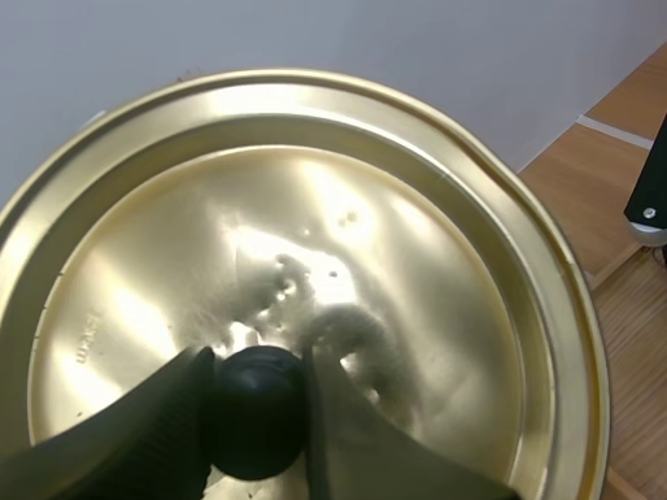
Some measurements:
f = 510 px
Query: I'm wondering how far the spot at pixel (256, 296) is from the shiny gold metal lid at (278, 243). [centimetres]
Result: Around 1.7 centimeters
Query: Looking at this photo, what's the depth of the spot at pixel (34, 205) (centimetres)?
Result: Around 13.9 centimeters
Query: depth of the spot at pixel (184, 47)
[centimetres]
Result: Around 29.9 centimeters
